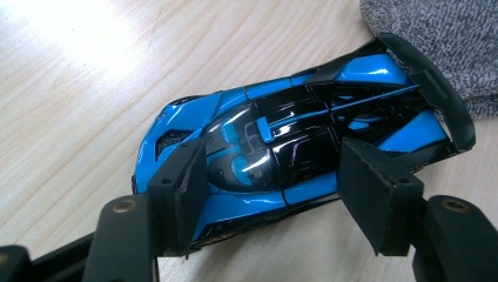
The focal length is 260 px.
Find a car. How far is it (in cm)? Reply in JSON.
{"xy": [271, 126], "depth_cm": 9.3}
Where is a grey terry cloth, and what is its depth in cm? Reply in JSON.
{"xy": [449, 27], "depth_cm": 17.3}
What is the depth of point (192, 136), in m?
0.101
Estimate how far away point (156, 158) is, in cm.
10.0
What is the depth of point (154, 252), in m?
0.054
